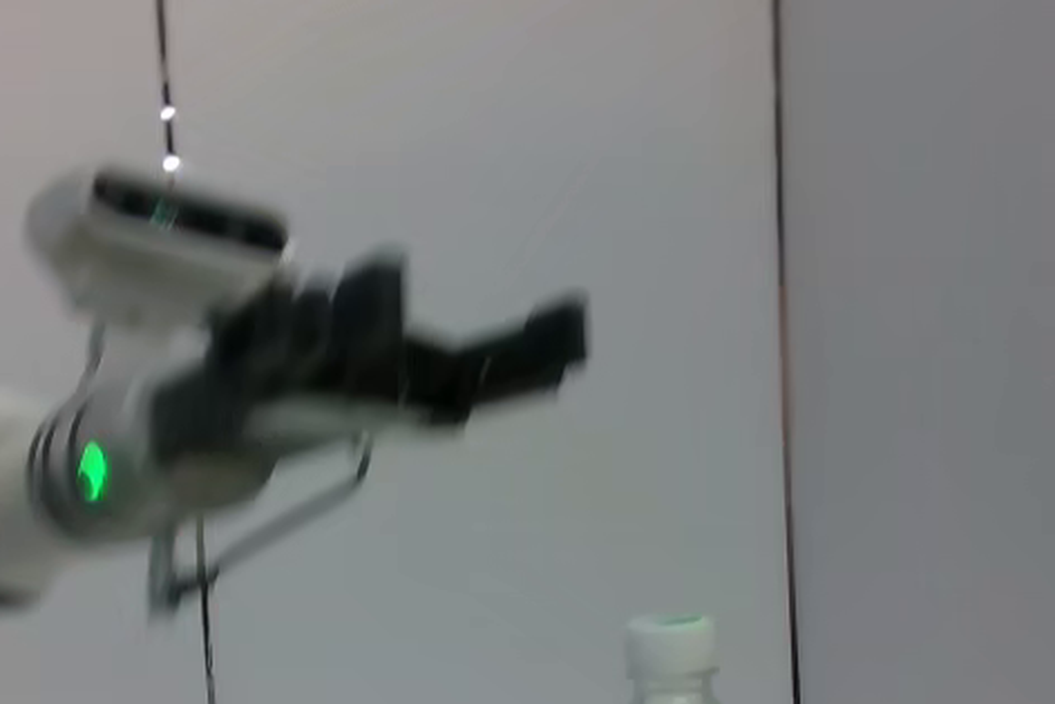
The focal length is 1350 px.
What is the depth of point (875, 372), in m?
0.836
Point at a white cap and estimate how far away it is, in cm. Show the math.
Position in the image: (671, 647)
Endpoints: (626, 645), (714, 645)
Size in the image = 714 - 626 = 88 px
Physical size: about 3.0 cm
Depth = focal length * physical size / size in the image = 1350 * 3.0 / 88 = 46.0 cm
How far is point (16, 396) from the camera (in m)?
0.821
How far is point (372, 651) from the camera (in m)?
0.888
